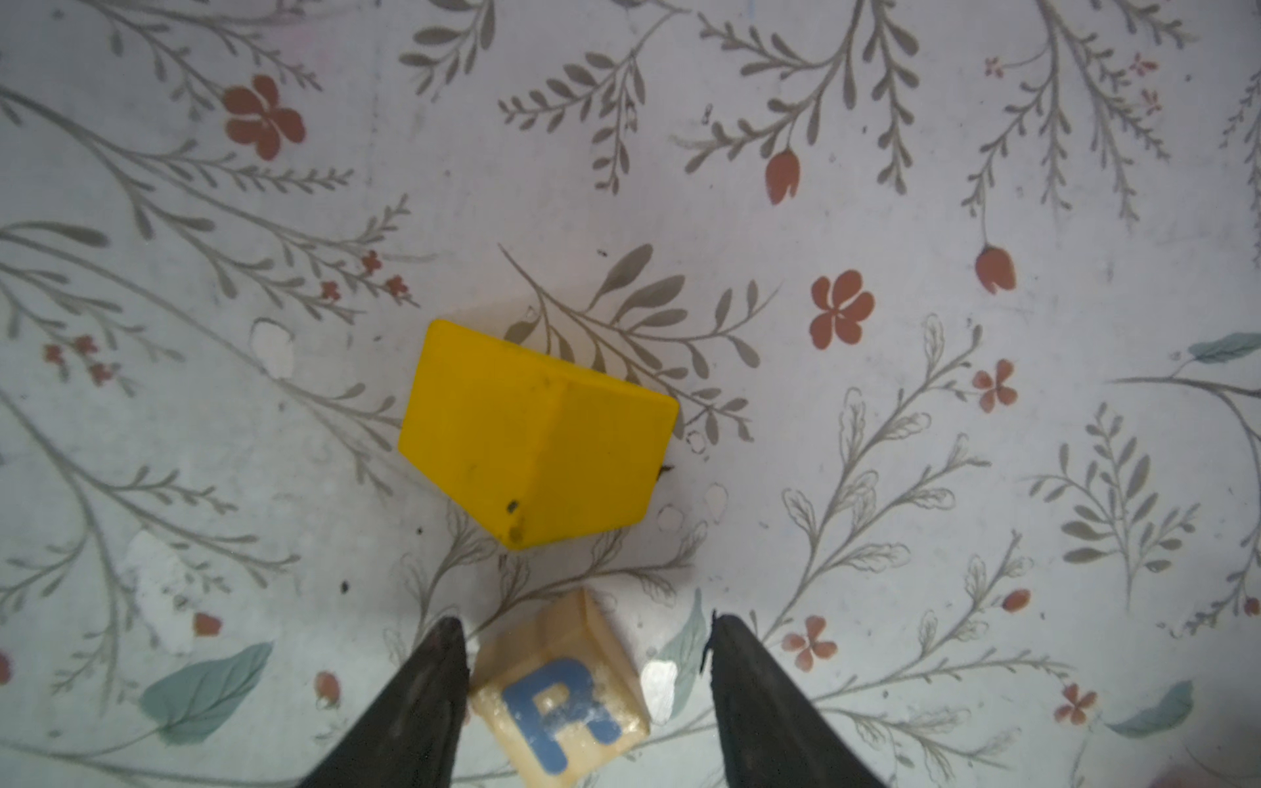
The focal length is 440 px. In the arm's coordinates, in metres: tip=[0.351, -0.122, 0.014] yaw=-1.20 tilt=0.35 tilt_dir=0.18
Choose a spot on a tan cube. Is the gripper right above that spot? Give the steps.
Tan cube: pixel (559, 704)
Spot straight below the gripper: (590, 645)
Error right in the image: about -0.007 m
Error up in the image: about -0.011 m
Image right, in the arm's axes = (cos(yaw), sin(yaw)) = (cos(-1.20), sin(-1.20)) = (0.362, -0.932)
Image up, in the arm's axes = (-sin(yaw), cos(yaw)) = (0.932, 0.362)
Move = error right * image right + error up * image up = -0.007 * (0.362, -0.932) + (-0.011) * (0.932, 0.362) = (-0.013, 0.003) m
New position = tip + move = (0.351, -0.122) + (-0.013, 0.003) = (0.338, -0.119) m
Distance to move = sqrt((-0.013)^2 + 0.003^2) = 0.013 m
Lined up (within 0.02 m)? 0.013 < 0.02, so yes
